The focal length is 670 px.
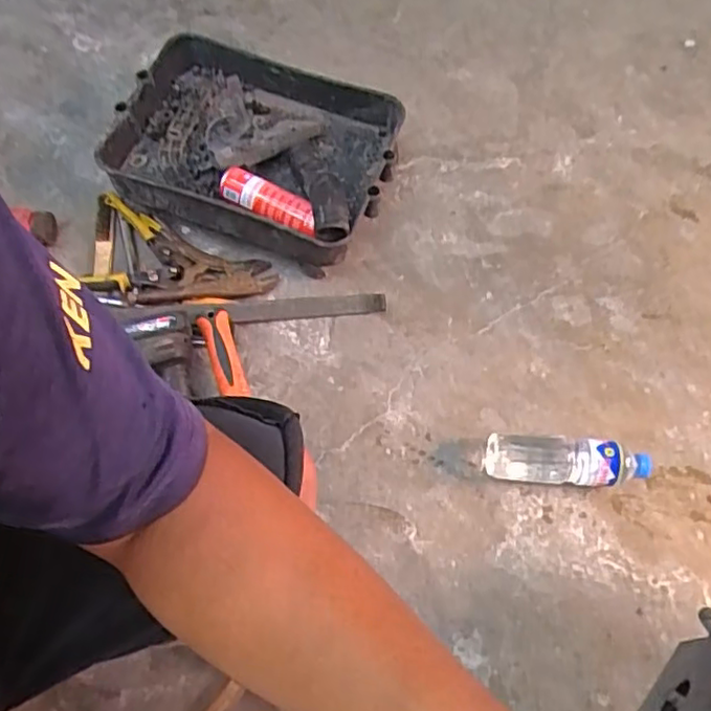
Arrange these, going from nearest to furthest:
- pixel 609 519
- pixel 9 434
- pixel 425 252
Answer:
pixel 9 434, pixel 609 519, pixel 425 252

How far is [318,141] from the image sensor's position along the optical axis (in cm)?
103.4

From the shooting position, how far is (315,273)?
988mm

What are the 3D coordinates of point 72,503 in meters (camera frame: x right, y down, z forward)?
(-0.129, 0.068, 0.307)

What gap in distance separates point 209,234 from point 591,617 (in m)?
0.740

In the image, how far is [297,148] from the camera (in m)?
1.002

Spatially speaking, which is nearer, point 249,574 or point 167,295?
point 249,574

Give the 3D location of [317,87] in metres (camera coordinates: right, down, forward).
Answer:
(-0.057, -0.406, 1.019)

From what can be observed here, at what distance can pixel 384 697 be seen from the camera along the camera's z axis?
29.2cm

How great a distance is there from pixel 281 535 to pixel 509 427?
642mm

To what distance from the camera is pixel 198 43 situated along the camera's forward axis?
3.470 ft

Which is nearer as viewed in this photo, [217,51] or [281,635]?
[281,635]

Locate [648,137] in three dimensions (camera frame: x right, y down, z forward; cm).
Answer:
(50.3, -37.4, 115.9)

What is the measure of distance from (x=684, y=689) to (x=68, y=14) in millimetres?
1355

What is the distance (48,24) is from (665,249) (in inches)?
44.32

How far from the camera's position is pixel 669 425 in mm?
946

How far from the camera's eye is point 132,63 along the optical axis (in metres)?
1.143

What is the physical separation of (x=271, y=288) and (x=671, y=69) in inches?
34.86

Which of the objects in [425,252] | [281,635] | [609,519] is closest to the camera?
[281,635]

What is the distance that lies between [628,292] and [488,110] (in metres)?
0.385

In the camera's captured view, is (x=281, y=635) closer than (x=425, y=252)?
Yes

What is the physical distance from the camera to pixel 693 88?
1.220 meters

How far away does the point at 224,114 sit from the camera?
1.027 metres
